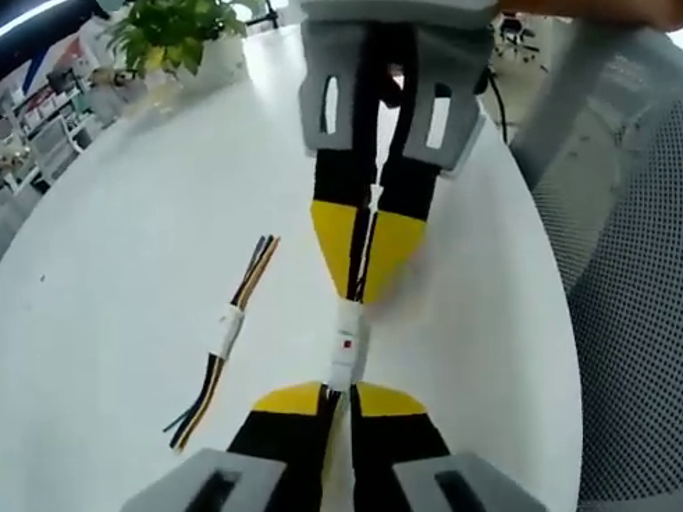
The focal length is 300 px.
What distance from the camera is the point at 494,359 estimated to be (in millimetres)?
132

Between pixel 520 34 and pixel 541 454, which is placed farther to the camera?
pixel 520 34

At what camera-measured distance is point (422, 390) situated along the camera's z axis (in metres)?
0.132

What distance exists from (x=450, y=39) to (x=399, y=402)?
0.137 metres

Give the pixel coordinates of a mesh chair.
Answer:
(678, 319)

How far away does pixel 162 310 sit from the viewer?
0.632ft

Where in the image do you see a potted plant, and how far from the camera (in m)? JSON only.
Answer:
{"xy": [171, 28], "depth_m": 0.408}

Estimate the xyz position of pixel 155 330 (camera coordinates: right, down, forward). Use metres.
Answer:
(-0.138, 0.056, 0.182)

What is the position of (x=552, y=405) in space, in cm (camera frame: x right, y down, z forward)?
(10.8, 7.8, 10.7)

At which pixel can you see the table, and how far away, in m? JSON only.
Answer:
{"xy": [107, 265], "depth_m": 0.245}

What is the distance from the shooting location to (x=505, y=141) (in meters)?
0.264

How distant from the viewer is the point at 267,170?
27.8 cm

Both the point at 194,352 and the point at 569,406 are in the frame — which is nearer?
the point at 569,406

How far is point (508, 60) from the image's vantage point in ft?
8.835

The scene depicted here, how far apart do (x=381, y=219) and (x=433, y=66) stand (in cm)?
6.9

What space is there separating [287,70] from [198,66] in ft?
0.691

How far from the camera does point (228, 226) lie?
9.30 inches

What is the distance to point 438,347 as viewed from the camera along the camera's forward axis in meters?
0.144

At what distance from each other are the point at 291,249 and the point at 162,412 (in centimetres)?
14.5

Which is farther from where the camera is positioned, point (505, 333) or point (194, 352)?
point (194, 352)
